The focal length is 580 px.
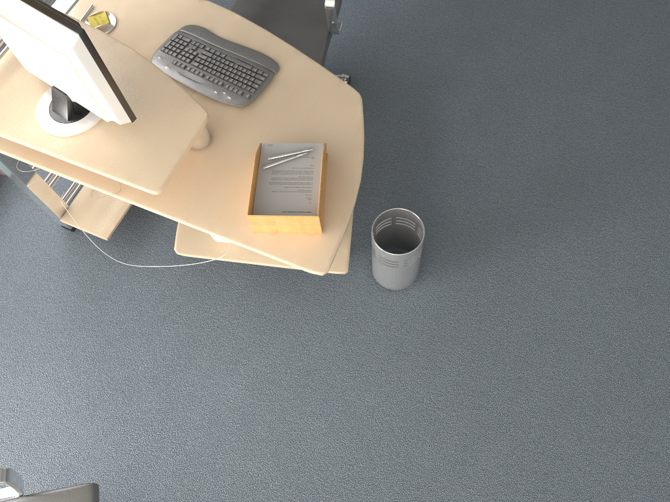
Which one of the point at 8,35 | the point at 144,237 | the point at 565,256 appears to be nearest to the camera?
the point at 8,35

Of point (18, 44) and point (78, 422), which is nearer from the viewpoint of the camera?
point (18, 44)

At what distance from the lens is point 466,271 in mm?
2572

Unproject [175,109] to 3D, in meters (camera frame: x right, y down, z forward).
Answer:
(-0.53, -0.47, 1.93)

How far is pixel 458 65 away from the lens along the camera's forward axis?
3079mm

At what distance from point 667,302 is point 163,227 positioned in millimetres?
2271

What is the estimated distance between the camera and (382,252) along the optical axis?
226 centimetres

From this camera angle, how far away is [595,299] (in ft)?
8.14

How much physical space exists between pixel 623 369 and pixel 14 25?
246 centimetres

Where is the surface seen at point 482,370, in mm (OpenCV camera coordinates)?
(606, 493, 2381)

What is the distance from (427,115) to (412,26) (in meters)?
0.62

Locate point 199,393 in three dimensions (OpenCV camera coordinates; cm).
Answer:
(-57, 60, 242)

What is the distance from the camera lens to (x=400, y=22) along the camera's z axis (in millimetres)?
3235

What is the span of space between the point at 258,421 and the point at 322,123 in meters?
1.21

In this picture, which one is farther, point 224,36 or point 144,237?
point 144,237

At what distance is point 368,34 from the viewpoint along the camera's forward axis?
321 cm

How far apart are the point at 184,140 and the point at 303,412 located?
118cm

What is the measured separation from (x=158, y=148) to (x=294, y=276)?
3.13ft

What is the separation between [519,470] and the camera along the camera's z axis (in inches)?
87.0

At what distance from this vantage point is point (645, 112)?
2.87 metres

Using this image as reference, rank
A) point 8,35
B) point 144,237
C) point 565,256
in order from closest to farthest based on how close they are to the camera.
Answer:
point 8,35
point 565,256
point 144,237

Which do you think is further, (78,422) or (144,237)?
(144,237)

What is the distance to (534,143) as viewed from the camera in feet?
9.31
